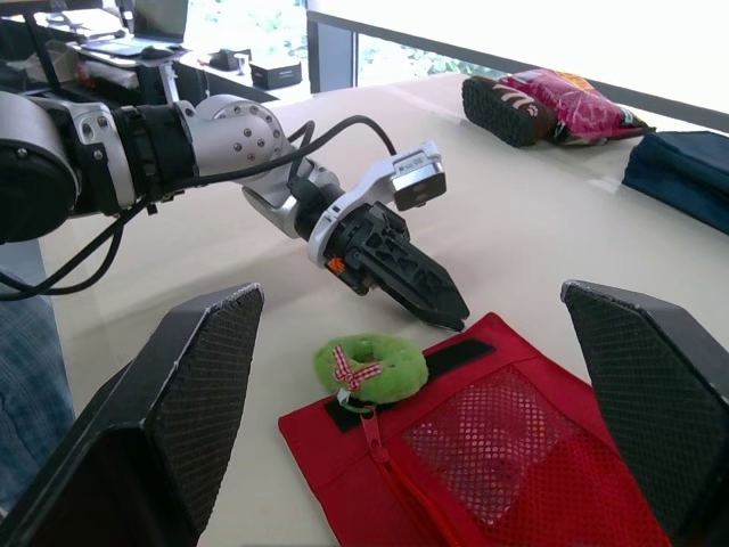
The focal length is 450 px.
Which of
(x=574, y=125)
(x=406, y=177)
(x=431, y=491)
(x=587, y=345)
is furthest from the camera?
(x=574, y=125)

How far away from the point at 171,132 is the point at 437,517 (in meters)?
0.279

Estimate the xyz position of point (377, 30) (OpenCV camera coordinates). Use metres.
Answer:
(0.030, -0.659, 1.225)

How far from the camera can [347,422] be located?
26.7 cm

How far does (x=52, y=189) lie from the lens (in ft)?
0.794

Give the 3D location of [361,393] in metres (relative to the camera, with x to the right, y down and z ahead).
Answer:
(-0.003, 0.076, 0.272)

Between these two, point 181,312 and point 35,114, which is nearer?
point 181,312

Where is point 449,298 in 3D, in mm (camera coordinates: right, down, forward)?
(59, 20, 321)

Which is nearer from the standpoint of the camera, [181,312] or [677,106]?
[181,312]

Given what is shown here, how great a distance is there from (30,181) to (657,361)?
0.284 m

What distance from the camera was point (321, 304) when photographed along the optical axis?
357 millimetres

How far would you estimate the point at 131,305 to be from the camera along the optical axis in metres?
0.357

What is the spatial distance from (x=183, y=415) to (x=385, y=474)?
202 millimetres

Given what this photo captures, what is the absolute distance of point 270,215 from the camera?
1.166 feet

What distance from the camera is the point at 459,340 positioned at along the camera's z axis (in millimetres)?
321

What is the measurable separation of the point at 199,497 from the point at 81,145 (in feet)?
0.861

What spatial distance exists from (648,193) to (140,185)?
527 millimetres

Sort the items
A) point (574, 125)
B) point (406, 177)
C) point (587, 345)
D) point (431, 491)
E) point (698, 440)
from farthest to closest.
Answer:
point (574, 125), point (406, 177), point (431, 491), point (587, 345), point (698, 440)

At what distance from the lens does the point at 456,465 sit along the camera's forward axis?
0.245 metres

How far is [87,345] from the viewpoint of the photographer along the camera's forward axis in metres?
0.325

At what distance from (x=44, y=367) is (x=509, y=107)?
677 mm

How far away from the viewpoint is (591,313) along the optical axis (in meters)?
0.092
